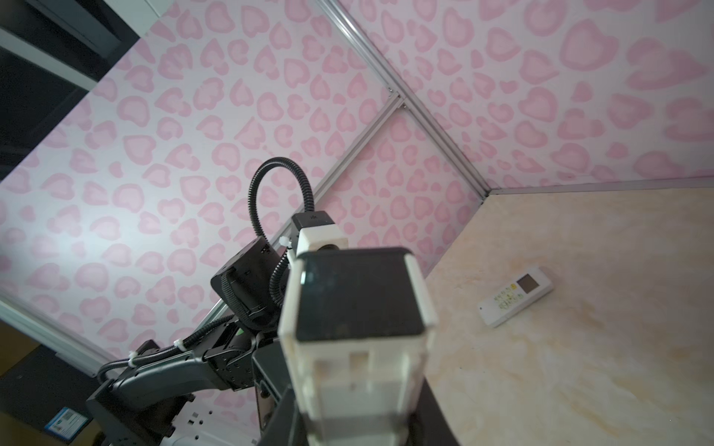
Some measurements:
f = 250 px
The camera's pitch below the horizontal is 13 deg.
